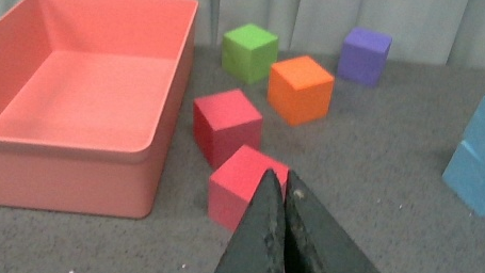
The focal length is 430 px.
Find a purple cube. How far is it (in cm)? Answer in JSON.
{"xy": [365, 47], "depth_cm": 61.7}
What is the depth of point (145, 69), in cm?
63.9
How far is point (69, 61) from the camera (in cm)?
64.5
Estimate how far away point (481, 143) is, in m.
0.429
